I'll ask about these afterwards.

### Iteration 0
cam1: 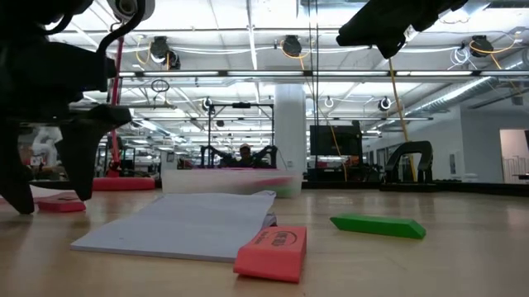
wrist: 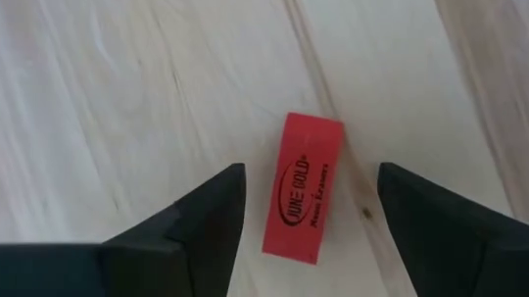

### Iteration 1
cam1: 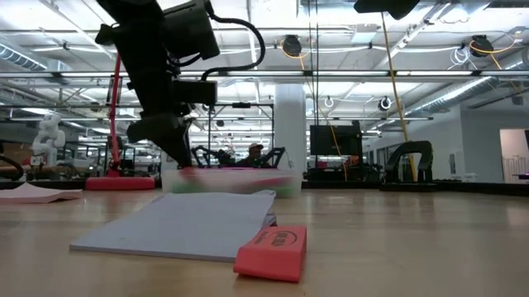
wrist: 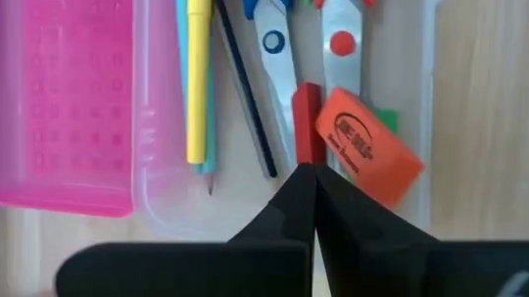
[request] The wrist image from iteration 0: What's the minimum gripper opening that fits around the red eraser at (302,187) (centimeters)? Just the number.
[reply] 1.8
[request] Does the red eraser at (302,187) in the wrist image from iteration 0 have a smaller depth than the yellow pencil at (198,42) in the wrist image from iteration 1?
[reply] yes
